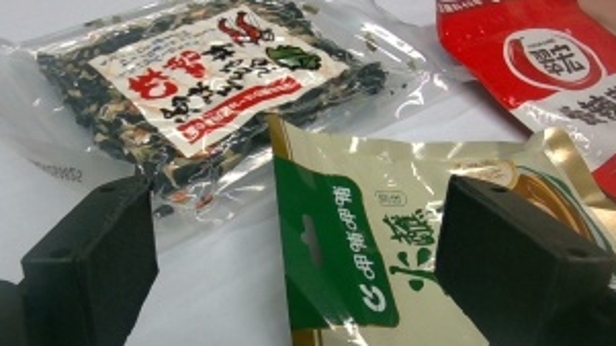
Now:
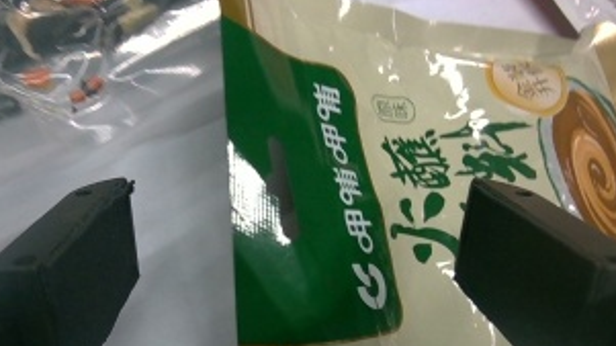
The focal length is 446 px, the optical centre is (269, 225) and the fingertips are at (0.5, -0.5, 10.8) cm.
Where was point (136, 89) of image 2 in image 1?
[230, 199]
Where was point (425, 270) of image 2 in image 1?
[418, 295]
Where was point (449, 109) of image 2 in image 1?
[432, 196]
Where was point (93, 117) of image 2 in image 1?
[208, 215]
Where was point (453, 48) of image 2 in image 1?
[434, 157]
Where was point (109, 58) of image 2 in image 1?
[216, 184]
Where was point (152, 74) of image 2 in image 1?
[239, 191]
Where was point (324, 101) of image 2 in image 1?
[340, 195]
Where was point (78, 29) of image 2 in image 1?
[199, 171]
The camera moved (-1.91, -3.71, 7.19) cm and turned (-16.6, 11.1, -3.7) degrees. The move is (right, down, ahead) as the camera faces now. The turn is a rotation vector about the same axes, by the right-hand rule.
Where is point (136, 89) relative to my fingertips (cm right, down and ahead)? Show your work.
Same point in image 1: (230, 199)
Lens distortion: small
With the camera's turn undone = (230, 199) rotated by (16.6, -11.1, 3.7) degrees = (141, 53)
Parallax in y = 53 − 89 = -36 px
Pixels from centre = 53 − 225 = -172 px
Depth = (focal length × move down − pixels from centre × move ahead) ÷ parallax = (446 × (-3.71) − (-172) × 7.19) ÷ (-36) = (-1654.66 − (-1236.68)) ÷ (-36) = -417.98 ÷ (-36) = 11.6 cm
Right of the camera = (x − centre x) × depth ÷ focal length = (136 − 269) × 11.6 ÷ 446 = -3.5 cm
Down from the camera = (y − centre y) × depth ÷ focal length = (89 − 225) × 11.6 ÷ 446 = -3.5 cm
From the fingertips = (right, down, depth) − fingertips = (-3.5, -3.5, 11.6) − (0.5, -0.5, 10.8) = (-4.0, -3.0, 0.8) cm
Between the fingers? no
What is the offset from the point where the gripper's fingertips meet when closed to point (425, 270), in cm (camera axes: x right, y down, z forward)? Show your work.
Same point in image 1: (418, 295)
Lens distortion: small
With the camera's turn undone = (418, 295) rotated by (16.6, -11.1, 3.7) degrees = (325, 171)
Parallax in x = 325 − 425 = -100 px
Pixels from centre = 325 − 269 = 56 px
Depth = (focal length × move right − pixels from centre × move ahead) ÷ parallax = (446 × (-1.91) − 56 × 7.19) ÷ (-100) = (-851.86 − 402.64) ÷ (-100) = -1254.5 ÷ (-100) = 12.5 cm
Right of the camera = (x − centre x) × depth ÷ focal length = (425 − 269) × 12.5 ÷ 446 = 4.4 cm
Down from the camera = (y − centre y) × depth ÷ focal length = (270 − 225) × 12.5 ÷ 446 = 1.3 cm
From the fingertips = (right, down, depth) − fingertips = (4.4, 1.3, 12.5) − (0.5, -0.5, 10.8) = (3.9, 1.8, 1.7) cm
Between the fingers? no
